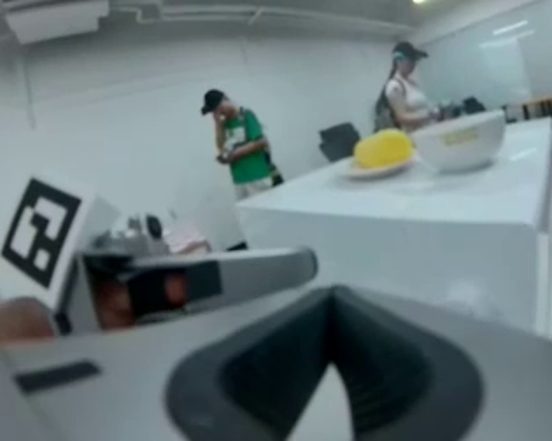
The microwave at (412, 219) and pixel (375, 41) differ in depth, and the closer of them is the microwave at (412, 219).
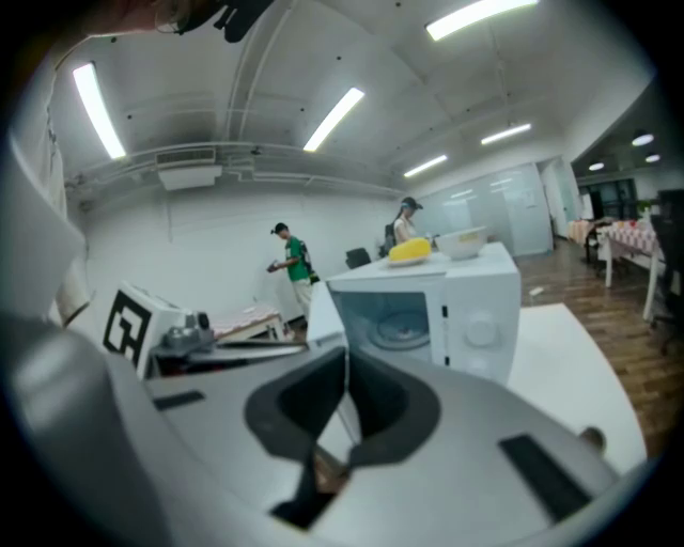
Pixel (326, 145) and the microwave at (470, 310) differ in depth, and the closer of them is the microwave at (470, 310).
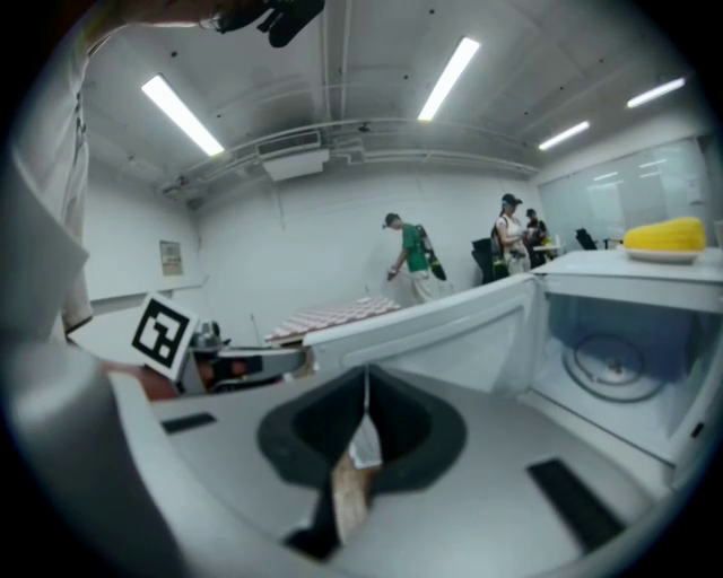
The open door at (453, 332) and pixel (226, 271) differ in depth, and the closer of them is the open door at (453, 332).
